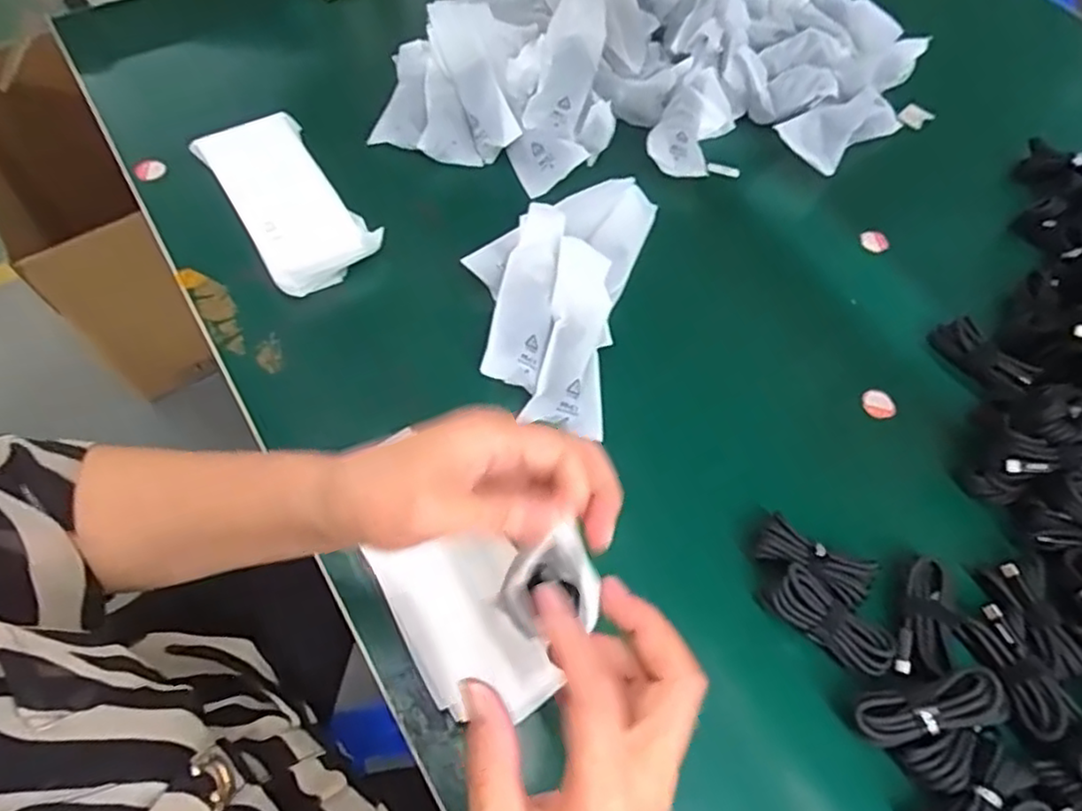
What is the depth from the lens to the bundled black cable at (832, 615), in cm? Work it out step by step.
Opposite edges: (772, 580), (890, 669)
True span parallel to the image plane: about 9.1 cm
Apparent span = sqrt((890 - 772)^2 + (669 - 580)^2) = 148 px
Focal length: about 660 px
Depth = focal length * true span / apparent span = 660 * 9.1 / 148 = 40.6 cm
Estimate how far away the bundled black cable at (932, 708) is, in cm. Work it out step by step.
Opposite edges: (856, 725), (1005, 691)
True span parallel to the image plane: about 8.5 cm
Apparent span = sqrt((1005 - 856)^2 + (725 - 691)^2) = 153 px
Depth = focal length * true span / apparent span = 660 * 8.5 / 153 = 36.7 cm
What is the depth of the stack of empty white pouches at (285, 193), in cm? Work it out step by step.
Opposite edges: (239, 124), (339, 282)
True span parallel to the image plane: about 15.5 cm
Apparent span = sqrt((339 - 239)^2 + (282 - 124)^2) = 187 px
Depth = focal length * true span / apparent span = 660 * 15.5 / 187 = 54.7 cm
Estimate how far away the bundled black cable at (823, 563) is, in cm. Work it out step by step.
Opposite edges: (755, 531), (870, 588)
True span parallel to the image plane: about 8.2 cm
Apparent span = sqrt((870 - 755)^2 + (588 - 531)^2) = 128 px
Depth = focal length * true span / apparent span = 660 * 8.2 / 128 = 42.3 cm
